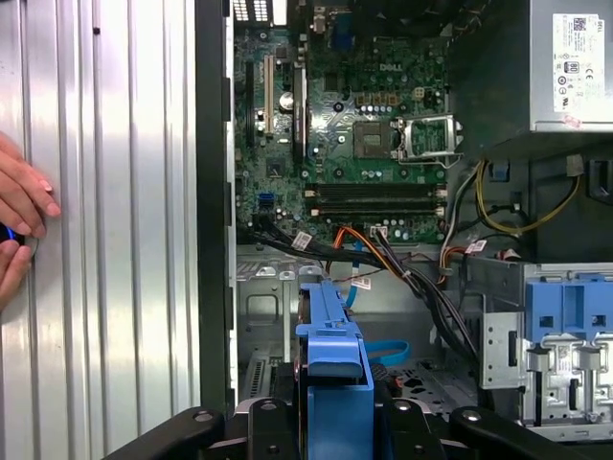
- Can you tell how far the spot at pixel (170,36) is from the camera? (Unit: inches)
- 17.5 inches.
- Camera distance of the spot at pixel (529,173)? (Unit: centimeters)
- 45.7 centimeters.
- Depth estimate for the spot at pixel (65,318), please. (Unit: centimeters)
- 43.9 centimeters.
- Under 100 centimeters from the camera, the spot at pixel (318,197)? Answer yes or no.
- Yes.
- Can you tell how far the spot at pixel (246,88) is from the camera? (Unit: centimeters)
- 42.5 centimeters.
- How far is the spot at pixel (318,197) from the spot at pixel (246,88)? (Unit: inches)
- 5.8 inches.
